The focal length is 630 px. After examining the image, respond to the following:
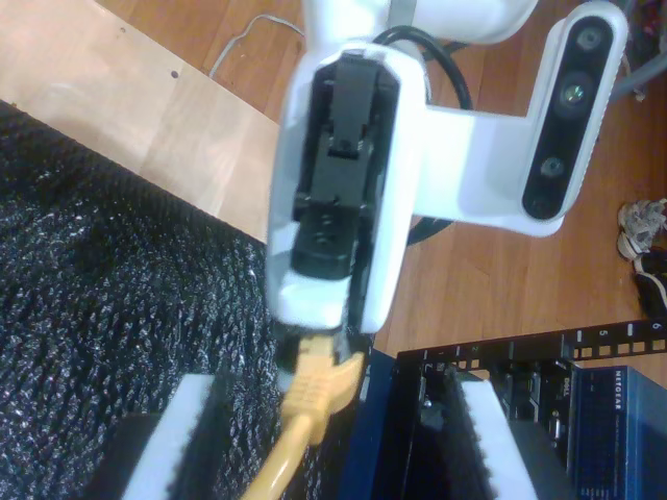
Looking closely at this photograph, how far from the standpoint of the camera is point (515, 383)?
0.56 meters

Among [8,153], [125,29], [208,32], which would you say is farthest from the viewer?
[208,32]

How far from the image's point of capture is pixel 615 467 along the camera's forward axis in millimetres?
470

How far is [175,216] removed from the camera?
0.51 metres

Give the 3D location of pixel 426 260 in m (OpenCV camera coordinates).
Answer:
(0.295, 0.045, 2.187)

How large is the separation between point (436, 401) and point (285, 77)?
5.031ft

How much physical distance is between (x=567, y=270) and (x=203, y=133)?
241.7 centimetres

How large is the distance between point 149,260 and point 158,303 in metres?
0.03

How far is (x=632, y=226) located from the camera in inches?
130.51

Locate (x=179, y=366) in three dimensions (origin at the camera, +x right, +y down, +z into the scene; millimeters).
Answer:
(-124, 91, 490)

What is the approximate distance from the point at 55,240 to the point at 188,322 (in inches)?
4.53

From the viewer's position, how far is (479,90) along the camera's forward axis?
2.54m

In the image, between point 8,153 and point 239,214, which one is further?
point 239,214

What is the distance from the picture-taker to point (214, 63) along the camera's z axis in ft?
6.06

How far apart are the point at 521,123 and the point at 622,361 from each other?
1.143 ft

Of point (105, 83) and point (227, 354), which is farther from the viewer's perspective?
point (105, 83)

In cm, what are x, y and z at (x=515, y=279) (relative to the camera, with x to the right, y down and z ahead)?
(68.7, 12.6, 251.2)

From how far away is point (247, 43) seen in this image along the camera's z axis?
193.9 centimetres

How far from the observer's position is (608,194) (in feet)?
10.49

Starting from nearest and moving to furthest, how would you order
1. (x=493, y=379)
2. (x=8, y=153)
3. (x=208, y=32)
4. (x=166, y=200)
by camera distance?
1. (x=8, y=153)
2. (x=166, y=200)
3. (x=493, y=379)
4. (x=208, y=32)

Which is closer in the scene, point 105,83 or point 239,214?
point 105,83

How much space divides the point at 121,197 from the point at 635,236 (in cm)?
329.1

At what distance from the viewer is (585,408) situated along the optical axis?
1.657 ft
